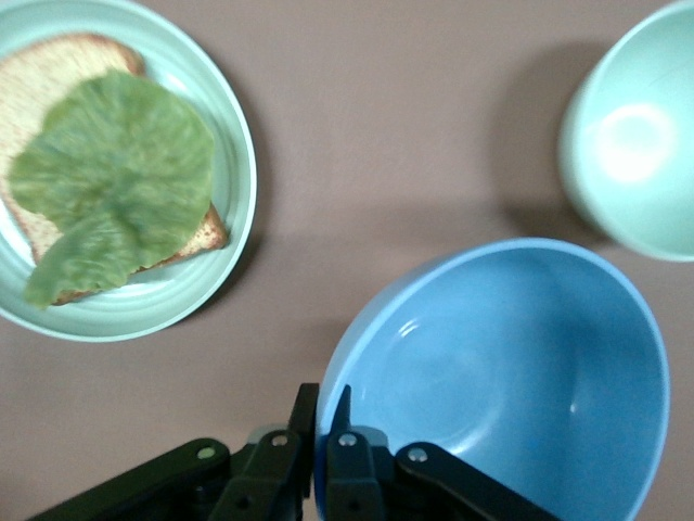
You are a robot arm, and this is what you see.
Question: Depth-wise, which is further back, point column 605, row 288 or the blue bowl @ column 510, row 380?
Answer: The blue bowl @ column 510, row 380.

Question: Work out how far point column 574, row 437 is from the lettuce @ column 110, row 179. Report lengths in centimetres. No need to be exact.
Answer: 27 cm.

Question: which one is more distant point column 58, row 497 or the lettuce @ column 110, row 179
Answer: Point column 58, row 497.

